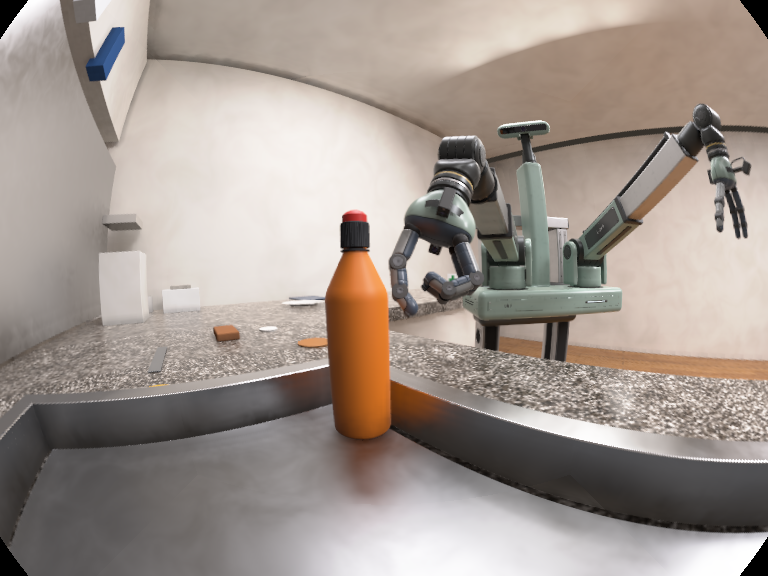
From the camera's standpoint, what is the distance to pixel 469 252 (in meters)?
0.300

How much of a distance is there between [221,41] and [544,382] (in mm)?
2682

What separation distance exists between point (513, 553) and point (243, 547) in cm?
16.2

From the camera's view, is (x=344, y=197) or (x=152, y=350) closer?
(x=152, y=350)

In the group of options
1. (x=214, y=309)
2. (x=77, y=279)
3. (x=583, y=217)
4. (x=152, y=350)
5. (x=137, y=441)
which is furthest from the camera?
(x=583, y=217)

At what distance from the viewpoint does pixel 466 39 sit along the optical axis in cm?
147.5

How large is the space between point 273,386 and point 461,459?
0.729 feet

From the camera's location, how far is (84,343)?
483 mm

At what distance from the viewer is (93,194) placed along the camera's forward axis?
0.750 metres

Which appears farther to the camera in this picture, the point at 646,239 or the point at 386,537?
the point at 646,239

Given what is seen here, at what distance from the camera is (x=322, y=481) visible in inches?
7.00

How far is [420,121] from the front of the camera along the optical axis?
292.3 cm

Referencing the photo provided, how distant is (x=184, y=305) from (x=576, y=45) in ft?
11.109

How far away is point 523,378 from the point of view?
398mm

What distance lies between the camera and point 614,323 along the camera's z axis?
2.860 metres

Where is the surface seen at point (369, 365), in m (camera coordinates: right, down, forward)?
(-0.013, 0.068, 0.237)

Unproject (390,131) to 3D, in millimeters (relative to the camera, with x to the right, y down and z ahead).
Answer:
(71, -1699, 2666)

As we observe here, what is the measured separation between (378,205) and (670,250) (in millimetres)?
3799

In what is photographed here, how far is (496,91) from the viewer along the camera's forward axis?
2152mm

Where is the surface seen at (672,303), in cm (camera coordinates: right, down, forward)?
(375.0, 20.1, 216.7)

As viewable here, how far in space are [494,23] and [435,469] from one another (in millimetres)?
2467

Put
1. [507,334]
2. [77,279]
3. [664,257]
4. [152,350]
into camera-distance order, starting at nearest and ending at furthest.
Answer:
1. [152,350]
2. [77,279]
3. [664,257]
4. [507,334]

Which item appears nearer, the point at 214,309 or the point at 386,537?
the point at 386,537
